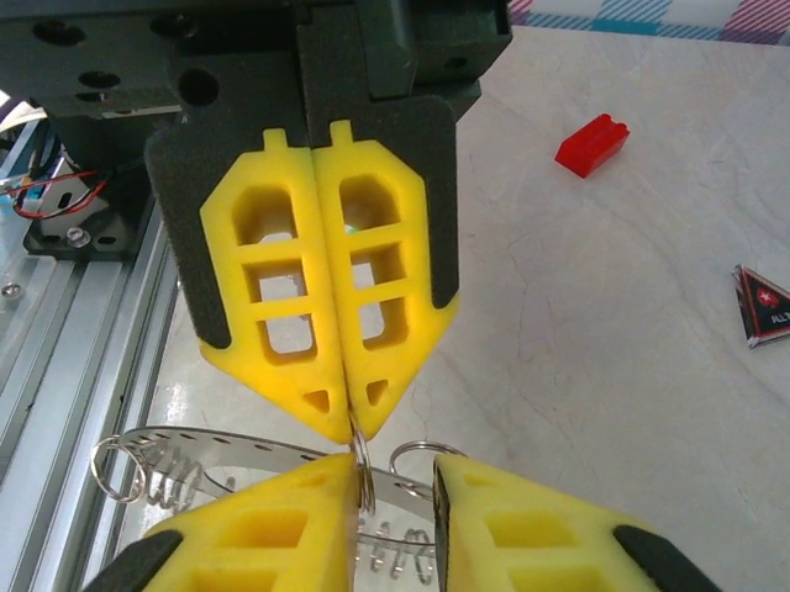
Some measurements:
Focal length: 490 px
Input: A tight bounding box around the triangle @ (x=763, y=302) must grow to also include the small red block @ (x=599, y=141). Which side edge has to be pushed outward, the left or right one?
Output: Left.
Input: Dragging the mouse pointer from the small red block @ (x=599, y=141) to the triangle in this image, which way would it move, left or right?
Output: Right.
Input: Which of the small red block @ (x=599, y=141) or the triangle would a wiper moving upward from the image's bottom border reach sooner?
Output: The triangle.
